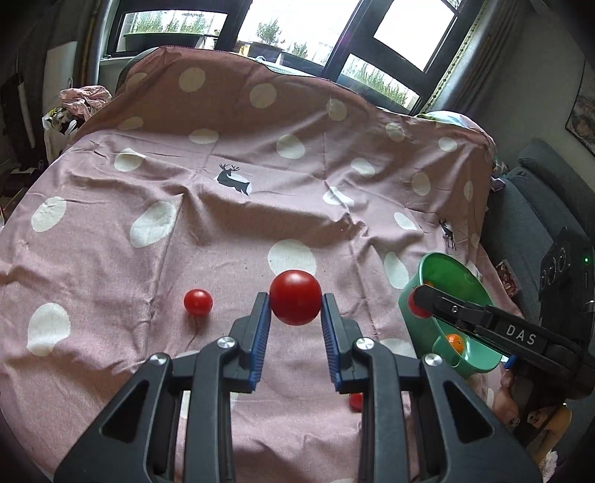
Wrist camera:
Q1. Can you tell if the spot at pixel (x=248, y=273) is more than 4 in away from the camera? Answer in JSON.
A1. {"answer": true}

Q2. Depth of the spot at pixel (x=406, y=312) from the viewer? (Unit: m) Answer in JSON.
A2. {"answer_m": 0.26}

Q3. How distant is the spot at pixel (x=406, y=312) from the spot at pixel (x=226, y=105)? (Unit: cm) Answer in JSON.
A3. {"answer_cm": 56}

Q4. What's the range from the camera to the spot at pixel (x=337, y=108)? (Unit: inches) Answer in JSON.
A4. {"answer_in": 21}

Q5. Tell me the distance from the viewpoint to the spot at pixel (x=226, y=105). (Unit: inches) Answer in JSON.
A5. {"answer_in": 18}

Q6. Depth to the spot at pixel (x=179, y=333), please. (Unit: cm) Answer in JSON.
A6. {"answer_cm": 19}

